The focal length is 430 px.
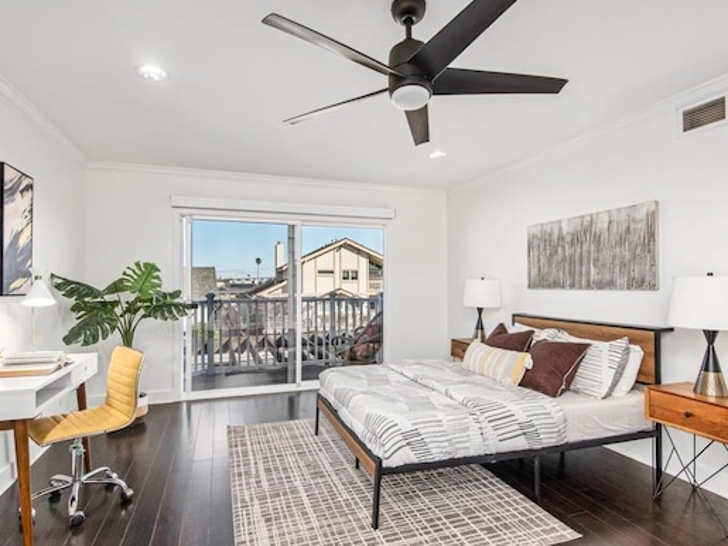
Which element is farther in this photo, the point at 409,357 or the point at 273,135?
the point at 409,357

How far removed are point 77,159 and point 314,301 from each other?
298cm

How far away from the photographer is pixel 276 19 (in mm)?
1683

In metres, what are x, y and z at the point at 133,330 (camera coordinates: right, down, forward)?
(-2.29, 0.57, 4.17)

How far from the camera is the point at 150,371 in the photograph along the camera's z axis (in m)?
4.66

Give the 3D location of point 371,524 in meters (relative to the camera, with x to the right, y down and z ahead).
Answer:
(0.04, 1.38, 2.31)

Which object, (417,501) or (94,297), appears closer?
(417,501)

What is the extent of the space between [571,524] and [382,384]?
145 centimetres

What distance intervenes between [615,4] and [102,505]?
3.84m

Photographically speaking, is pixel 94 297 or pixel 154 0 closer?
pixel 154 0

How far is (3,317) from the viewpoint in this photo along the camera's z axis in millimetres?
2779

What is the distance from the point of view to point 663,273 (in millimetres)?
3113

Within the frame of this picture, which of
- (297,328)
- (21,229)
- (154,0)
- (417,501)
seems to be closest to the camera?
(154,0)

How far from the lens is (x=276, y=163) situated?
457cm

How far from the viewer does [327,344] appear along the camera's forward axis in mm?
5612

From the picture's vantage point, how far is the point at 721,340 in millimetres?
2762

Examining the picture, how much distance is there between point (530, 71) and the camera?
2662mm

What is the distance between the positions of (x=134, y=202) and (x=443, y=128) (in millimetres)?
3397

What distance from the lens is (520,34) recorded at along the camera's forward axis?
227 centimetres

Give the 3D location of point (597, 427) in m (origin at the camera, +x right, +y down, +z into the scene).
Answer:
(1.53, 1.02, 2.80)

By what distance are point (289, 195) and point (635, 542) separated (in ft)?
14.8

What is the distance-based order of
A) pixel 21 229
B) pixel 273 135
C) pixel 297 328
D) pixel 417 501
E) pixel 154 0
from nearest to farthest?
1. pixel 154 0
2. pixel 417 501
3. pixel 21 229
4. pixel 273 135
5. pixel 297 328

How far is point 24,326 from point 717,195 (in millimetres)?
4905
